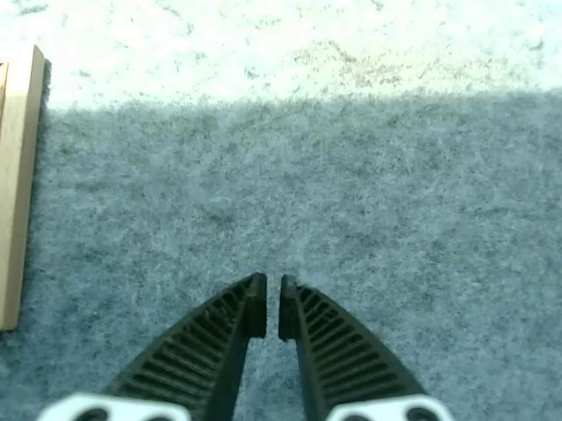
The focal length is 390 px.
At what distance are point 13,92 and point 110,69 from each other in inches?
1.55

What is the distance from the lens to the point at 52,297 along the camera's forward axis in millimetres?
149

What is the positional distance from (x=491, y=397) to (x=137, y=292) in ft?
0.434

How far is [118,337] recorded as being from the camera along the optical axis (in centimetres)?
14.4

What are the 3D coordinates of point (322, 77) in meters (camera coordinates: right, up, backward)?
(0.014, 0.059, -0.176)

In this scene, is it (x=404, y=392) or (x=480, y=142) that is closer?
(x=404, y=392)

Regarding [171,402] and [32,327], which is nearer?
[171,402]

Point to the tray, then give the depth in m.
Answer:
[19,175], 0.153 m

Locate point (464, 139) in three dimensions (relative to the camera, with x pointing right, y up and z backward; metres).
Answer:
(0.072, 0.030, -0.167)

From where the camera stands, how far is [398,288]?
0.149 metres

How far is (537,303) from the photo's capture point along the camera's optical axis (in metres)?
0.147

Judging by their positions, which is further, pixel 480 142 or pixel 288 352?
pixel 480 142

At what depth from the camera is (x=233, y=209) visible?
0.519 ft

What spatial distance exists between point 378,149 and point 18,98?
0.150 meters

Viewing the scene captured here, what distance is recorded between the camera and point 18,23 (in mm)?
185

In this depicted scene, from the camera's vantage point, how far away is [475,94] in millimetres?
173

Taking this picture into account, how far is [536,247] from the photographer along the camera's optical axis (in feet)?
0.503
